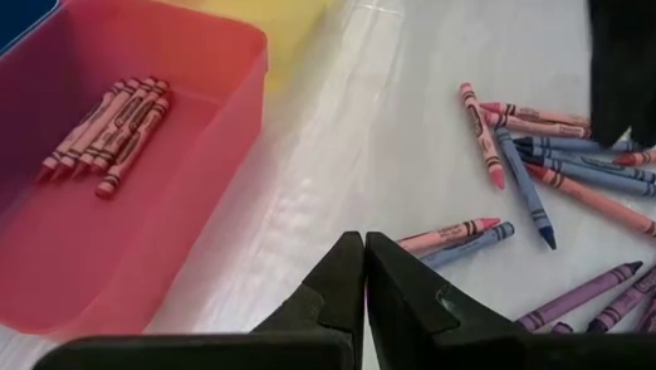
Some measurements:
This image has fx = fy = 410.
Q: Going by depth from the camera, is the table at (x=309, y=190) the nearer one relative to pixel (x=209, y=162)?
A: no
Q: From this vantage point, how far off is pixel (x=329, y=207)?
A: approximately 25.1 cm
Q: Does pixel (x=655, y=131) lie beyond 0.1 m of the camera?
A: yes
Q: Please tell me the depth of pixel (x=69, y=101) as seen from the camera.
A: approximately 26.1 cm
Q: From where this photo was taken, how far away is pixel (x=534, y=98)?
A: approximately 32.2 cm
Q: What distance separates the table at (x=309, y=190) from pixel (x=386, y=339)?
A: approximately 17.8 cm
